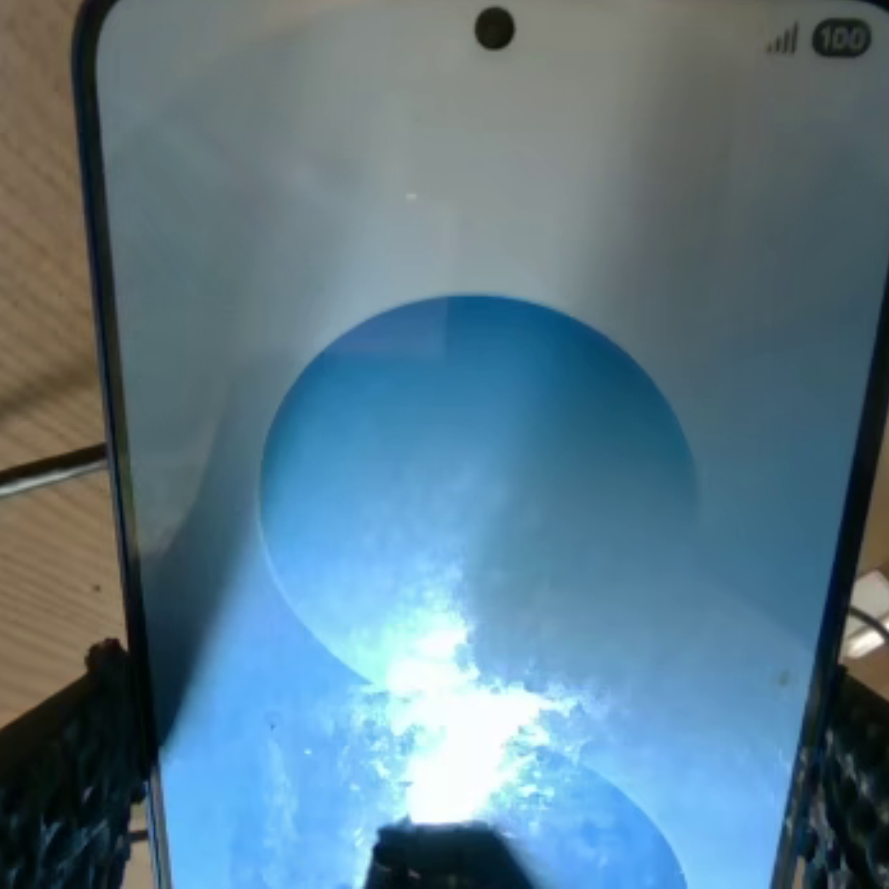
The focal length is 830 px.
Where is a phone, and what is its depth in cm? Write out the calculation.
Position in the image: (504, 208)
Opposite edges: (108, 429), (880, 429)
Apparent span = 880 - 108 = 772 px
Real span: about 7.1 cm
Distance from the camera = focal length * real span / apparent span = 830 * 7.1 / 772 = 7.6 cm
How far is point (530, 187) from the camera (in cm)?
6.9
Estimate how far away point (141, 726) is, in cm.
9.0
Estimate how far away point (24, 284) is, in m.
0.142
